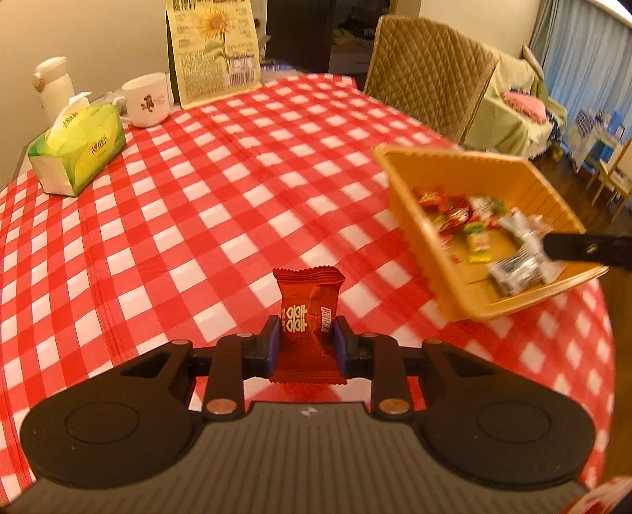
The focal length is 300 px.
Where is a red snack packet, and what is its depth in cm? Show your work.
Position in the image: (308, 291)
Edges: (308, 269), (308, 382)
Size in pixels = 382 - 269 = 113 px
True size ≈ 5.5 cm
Distance = focal length × true size / size in pixels = 300 × 5.5 / 113 = 14.6 cm
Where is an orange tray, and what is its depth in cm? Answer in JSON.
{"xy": [464, 290], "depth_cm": 18.6}
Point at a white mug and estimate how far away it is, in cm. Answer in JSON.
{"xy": [145, 95], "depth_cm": 39.0}
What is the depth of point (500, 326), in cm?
23.9
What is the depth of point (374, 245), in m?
0.29
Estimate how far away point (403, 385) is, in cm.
6.7
